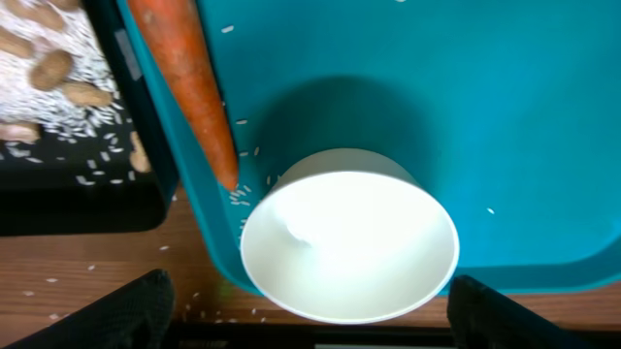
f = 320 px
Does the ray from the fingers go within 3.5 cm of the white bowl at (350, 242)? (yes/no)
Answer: no
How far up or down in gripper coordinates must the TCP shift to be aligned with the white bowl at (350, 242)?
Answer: down 7.2 cm
